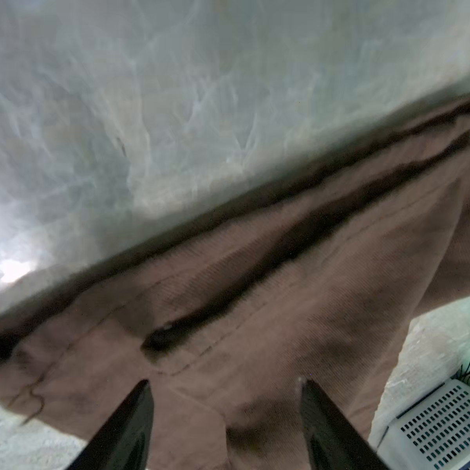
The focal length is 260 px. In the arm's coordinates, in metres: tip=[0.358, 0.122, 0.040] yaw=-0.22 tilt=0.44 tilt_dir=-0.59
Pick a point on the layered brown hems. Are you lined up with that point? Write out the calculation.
Layered brown hems: at (262, 310)
Where the gripper would land: (201, 339)
Gap right in the picture ≈ 0.029 m
Gap up in the picture ≈ 0.003 m
Picture right, in the arm's axes = (cos(yaw), sin(yaw)) = (cos(-0.22), sin(-0.22)) = (0.976, -0.218)
Picture up, in the arm's axes = (-sin(yaw), cos(yaw)) = (0.218, 0.976)
Move = gap right × picture right + gap up × picture up = 0.029 × (0.976, -0.218) + 0.003 × (0.218, 0.976) = (0.029, -0.003) m
Target = tip + move = (0.358, 0.122) + (0.029, -0.003) = (0.387, 0.119) m
Length of the move = √(0.029² + (-0.003)²) = 0.029 m
Lined up (within 0.02 m)? 0.029 ≥ 0.02, so no
